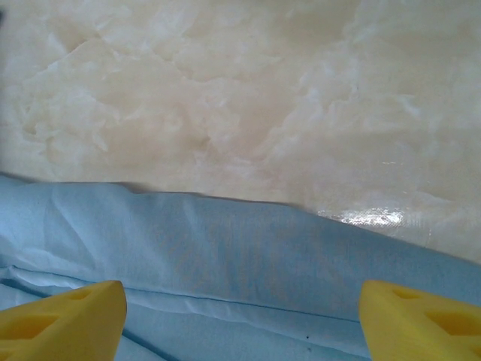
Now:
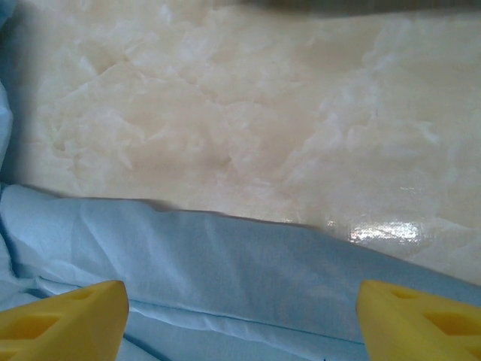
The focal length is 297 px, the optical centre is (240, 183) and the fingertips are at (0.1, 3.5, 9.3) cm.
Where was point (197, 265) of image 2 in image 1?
[176, 248]
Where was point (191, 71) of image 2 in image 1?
[166, 47]
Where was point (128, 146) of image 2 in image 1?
[102, 127]
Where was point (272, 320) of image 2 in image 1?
[254, 300]
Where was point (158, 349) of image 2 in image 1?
[139, 334]
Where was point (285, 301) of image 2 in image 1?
[268, 280]
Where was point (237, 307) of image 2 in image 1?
[218, 288]
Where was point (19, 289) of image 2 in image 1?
out of view
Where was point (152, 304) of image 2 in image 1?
[130, 289]
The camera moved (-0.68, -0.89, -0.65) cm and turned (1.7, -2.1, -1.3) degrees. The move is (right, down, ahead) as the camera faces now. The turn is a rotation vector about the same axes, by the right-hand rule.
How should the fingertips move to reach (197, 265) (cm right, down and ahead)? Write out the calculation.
In image 1: (176, 248)
Lens distortion: small
With the camera's turn undone = (176, 248) rotated by (-1.7, 2.1, 1.3) degrees = (185, 255)
Parallax in x = 185 − 197 = -12 px
Pixels from centre = 185 − 240 = -55 px
Depth = (focal length × move right − pixels from centre × move ahead) / parallax = (297 × (-0.68) − (-55) × (-0.65)) / (-12) = (-201.96 − 35.75) / (-12) = -237.71 / (-12) = 19.8 cm
Right of the camera = (x − centre x) × depth / focal length = (197 − 240) × 19.8 / 297 = -2.9 cm
Down from the camera = (y − centre y) × depth / focal length = (265 − 183) × 19.8 / 297 = 5.5 cm
Offset = (right, down, depth) − fingertips = (-2.9, 5.5, 19.8) − (0.1, 3.5, 9.3) = (-3.0, 2.0, 10.5) cm
Is that point where the fingertips would close? no
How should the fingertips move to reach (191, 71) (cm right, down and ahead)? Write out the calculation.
In image 1: (166, 47)
Lens distortion: small
With the camera's turn undone = (166, 47) rotated by (-1.7, 2.1, 1.3) degrees = (181, 57)
Parallax in y = 57 − 71 = -14 px
Pixels from centre = 57 − 183 = -126 px
Depth = (focal length × move down − pixels from centre × move ahead) / parallax = (297 × (-0.89) − (-126) × (-0.65)) / (-14) = (-264.33 − 81.9) / (-14) = -346.23 / (-14) = 24.7 cm
Right of the camera = (x − centre x) × depth / focal length = (191 − 240) × 24.7 / 297 = -4.1 cm
Down from the camera = (y − centre y) × depth / focal length = (71 − 183) × 24.7 / 297 = -9.3 cm
Offset = (right, down, depth) − fingertips = (-4.1, -9.3, 24.7) − (0.1, 3.5, 9.3) = (-4.2, -12.8, 15.4) cm
Is that point where the fingertips would close? no
